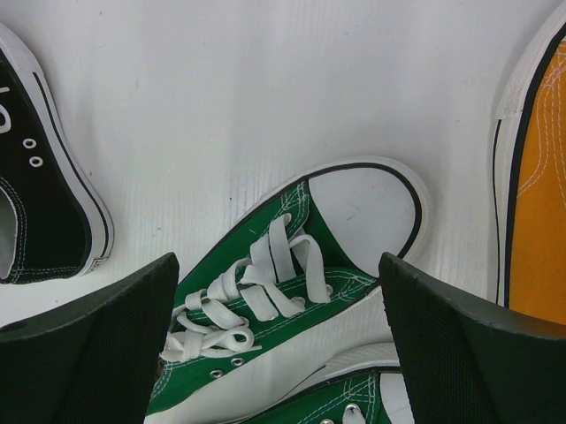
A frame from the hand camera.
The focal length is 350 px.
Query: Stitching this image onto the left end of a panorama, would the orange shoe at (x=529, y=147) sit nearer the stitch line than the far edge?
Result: yes
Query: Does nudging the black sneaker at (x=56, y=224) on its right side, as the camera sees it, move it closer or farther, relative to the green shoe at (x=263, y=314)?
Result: farther
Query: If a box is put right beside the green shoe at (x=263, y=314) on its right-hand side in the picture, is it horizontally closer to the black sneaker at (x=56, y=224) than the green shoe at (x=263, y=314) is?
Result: no
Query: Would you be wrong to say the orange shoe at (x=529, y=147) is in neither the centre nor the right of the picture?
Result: yes
